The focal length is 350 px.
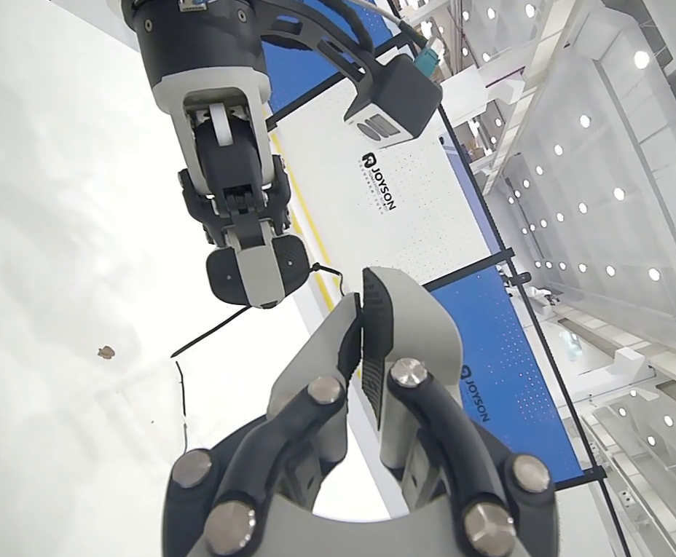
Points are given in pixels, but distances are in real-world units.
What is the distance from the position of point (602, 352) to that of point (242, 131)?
21.827 feet

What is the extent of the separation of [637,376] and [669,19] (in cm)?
428.0

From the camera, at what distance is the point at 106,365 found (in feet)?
1.006

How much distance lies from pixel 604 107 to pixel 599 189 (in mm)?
1238

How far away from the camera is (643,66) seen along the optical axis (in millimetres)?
3229

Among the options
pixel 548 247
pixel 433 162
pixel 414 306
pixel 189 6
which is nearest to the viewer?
pixel 414 306

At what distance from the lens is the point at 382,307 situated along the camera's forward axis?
0.101m

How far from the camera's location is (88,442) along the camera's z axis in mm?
272

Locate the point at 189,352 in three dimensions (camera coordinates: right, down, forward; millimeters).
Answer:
(-156, 78, 386)

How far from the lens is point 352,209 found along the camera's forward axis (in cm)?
212.8

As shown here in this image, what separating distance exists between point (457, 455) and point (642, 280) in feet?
20.472

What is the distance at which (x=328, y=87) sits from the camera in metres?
2.087

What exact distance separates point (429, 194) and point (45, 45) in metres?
1.790

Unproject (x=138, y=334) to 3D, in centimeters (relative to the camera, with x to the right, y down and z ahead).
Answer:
(-18.4, 5.3, 34.4)

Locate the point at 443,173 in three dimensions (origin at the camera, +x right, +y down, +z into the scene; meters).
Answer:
(0.579, -0.576, 1.904)

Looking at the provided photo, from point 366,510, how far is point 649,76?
4908 mm

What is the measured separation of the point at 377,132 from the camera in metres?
0.215

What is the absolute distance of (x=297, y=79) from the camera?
2210 millimetres

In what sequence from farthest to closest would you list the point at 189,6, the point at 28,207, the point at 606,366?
the point at 606,366 > the point at 28,207 > the point at 189,6

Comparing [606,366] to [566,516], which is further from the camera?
[606,366]

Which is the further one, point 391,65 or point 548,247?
point 548,247

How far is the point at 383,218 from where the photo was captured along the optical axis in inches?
81.01

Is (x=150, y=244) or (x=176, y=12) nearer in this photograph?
(x=176, y=12)
